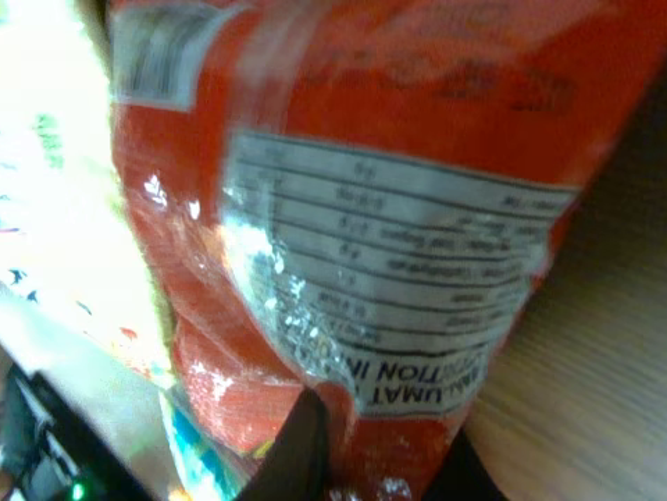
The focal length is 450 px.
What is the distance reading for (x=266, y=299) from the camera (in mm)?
76

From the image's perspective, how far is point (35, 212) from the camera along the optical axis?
7.67 inches

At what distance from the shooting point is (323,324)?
67 millimetres

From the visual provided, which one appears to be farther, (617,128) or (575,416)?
(575,416)

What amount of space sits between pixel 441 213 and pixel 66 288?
0.206 m

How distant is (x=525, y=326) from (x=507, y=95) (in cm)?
5.4

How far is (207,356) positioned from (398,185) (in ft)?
0.273

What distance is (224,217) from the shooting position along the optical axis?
79mm

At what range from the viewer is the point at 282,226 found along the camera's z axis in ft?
0.223

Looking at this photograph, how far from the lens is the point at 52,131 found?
0.546 ft

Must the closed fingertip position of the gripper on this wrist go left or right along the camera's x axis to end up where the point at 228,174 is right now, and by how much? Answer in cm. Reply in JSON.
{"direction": "left", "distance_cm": 2.5}

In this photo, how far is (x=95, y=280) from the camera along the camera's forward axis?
20.1cm

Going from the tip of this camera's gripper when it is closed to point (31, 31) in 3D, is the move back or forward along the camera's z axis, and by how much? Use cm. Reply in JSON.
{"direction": "forward", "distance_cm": 4.9}

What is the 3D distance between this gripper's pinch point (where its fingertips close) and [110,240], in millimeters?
138

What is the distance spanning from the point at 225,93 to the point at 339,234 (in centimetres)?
3.2

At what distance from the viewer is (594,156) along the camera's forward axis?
5.8cm

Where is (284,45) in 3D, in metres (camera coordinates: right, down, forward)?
(-0.007, -0.031, 0.068)

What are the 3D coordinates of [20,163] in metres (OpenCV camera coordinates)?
(-0.119, -0.033, 0.182)

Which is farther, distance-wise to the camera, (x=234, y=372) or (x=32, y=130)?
(x=32, y=130)

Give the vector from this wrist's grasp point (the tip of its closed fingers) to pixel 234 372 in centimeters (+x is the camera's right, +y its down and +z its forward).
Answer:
(-3.3, -0.4, 2.1)

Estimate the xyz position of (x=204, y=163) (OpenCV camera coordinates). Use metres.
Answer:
(-0.022, -0.015, 0.081)

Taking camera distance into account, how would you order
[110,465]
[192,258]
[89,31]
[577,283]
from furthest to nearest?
[110,465], [89,31], [192,258], [577,283]

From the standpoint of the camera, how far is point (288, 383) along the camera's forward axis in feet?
0.335

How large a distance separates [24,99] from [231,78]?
128 millimetres

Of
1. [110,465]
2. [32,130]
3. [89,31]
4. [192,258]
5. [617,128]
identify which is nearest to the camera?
[617,128]

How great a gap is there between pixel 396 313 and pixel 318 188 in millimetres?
20

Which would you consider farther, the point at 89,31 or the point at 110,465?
the point at 110,465
